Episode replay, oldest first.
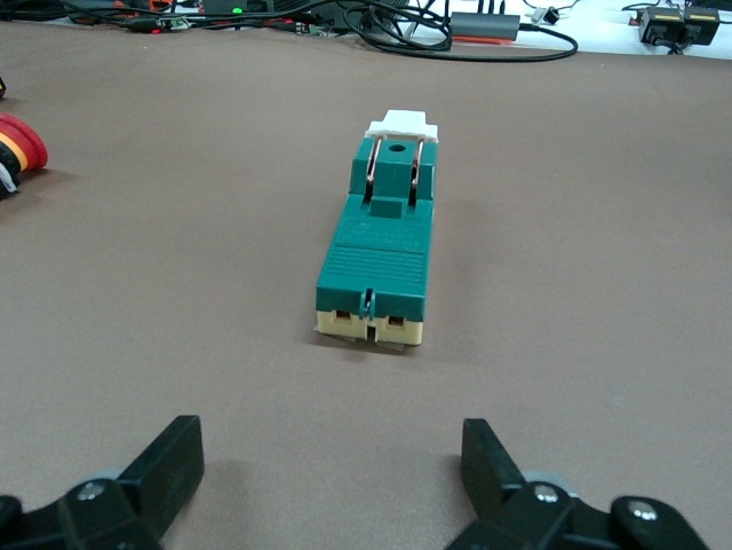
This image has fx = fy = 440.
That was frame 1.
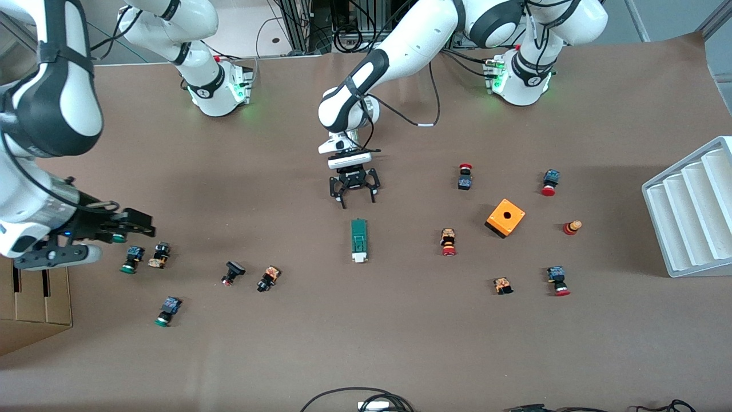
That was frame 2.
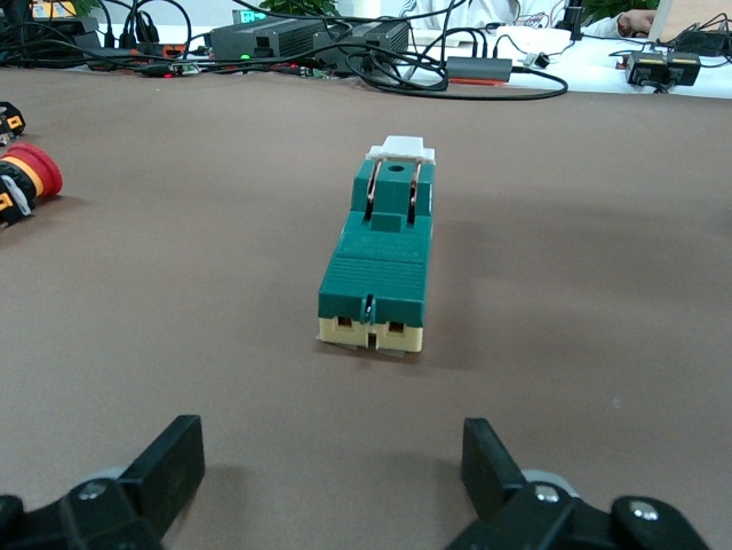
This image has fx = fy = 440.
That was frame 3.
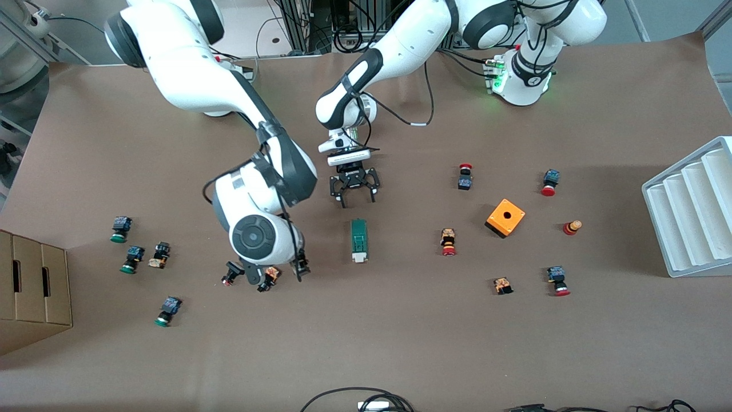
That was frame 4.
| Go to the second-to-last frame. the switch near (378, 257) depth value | 0.201 meters |
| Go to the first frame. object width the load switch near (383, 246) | 0.043 meters |
